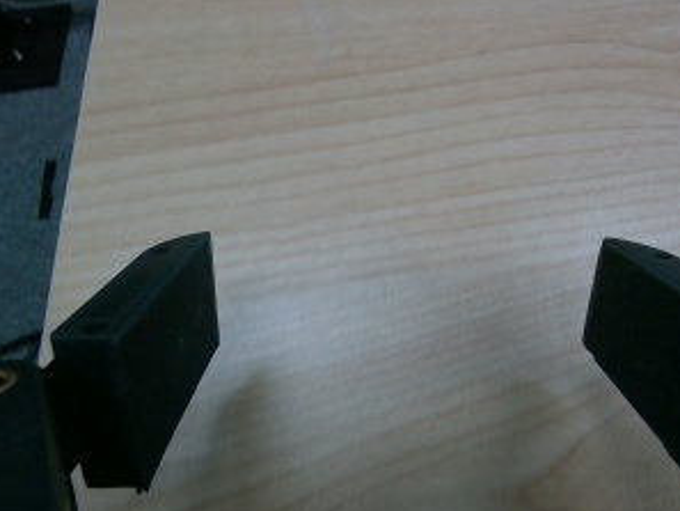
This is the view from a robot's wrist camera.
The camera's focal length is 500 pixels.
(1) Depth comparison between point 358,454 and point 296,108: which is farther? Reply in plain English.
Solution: Out of point 358,454 and point 296,108, the one further from the camera is point 296,108.
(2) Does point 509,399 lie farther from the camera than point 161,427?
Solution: Yep.
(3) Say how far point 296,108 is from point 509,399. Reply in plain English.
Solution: Straight-line distance, point 296,108 to point 509,399: 105 millimetres.
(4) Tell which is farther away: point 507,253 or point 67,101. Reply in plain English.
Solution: In this photo, of point 507,253 and point 67,101, the more distant one is point 67,101.
